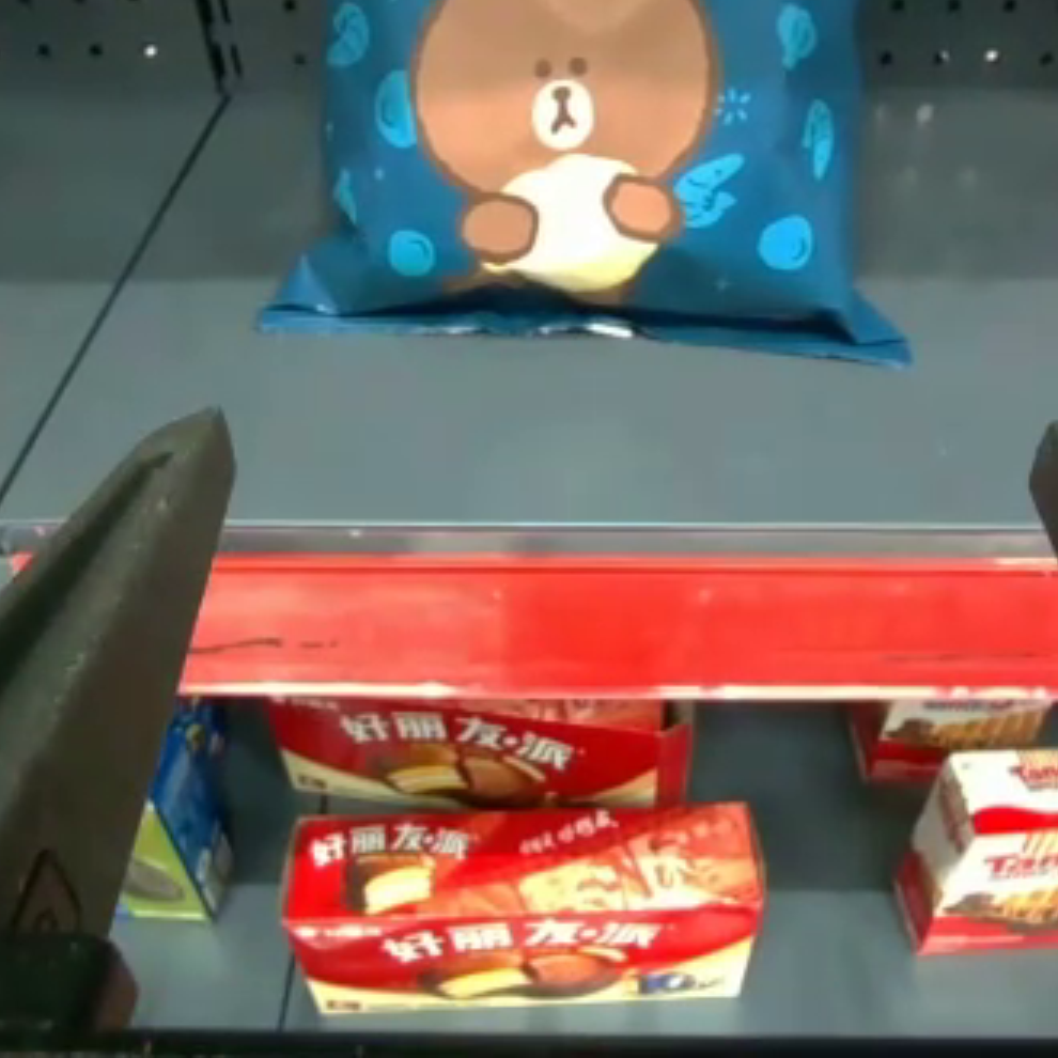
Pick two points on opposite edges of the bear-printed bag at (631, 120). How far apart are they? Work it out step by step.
True size ≈ 14.4 cm
Endpoints: (328, 103), (852, 133)
Size in pixels = √((852 - 328)² + (133 - 103)²) = 525 px
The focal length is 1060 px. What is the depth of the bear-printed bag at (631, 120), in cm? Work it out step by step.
Depth = focal length · true size / size in pixels = 1060 · 14.4 / 525 = 29.1 cm
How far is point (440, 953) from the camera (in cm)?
48.4
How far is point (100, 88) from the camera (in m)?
0.466
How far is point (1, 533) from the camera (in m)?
0.276
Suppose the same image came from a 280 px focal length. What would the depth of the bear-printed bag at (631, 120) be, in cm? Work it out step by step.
Depth = focal length · true size / size in pixels = 280 · 14.4 / 525 = 7.7 cm
